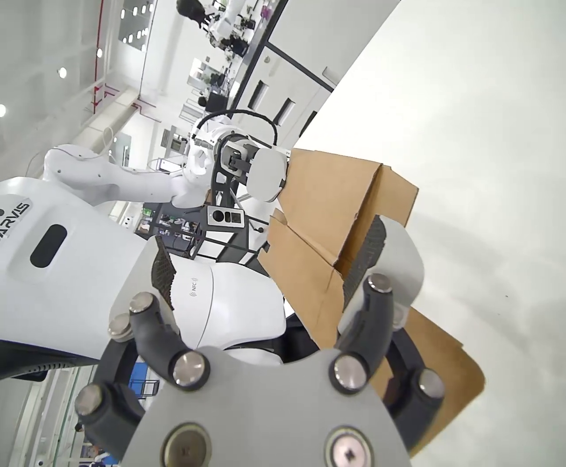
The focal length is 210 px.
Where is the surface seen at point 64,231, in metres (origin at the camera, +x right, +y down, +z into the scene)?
(-0.309, 0.003, 0.300)

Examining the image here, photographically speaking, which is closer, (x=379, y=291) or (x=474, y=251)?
(x=379, y=291)

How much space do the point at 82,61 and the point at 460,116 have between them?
22.815 ft

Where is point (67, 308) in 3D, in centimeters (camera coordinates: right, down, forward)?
(-27.6, 10.6, 27.1)

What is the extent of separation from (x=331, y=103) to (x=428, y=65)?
28.5cm

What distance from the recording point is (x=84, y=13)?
374.9cm

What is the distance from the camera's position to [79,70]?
168.29 inches

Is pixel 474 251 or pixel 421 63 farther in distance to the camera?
pixel 421 63

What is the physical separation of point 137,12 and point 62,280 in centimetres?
668.2

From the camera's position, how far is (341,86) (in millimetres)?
585

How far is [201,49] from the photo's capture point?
4709 millimetres

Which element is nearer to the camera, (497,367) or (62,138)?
(497,367)

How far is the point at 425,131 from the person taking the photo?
32.9cm

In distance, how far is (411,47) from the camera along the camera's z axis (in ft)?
1.303

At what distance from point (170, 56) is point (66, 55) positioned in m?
2.054

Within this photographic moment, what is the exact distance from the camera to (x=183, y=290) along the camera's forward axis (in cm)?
39.0

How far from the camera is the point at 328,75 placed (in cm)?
78.4
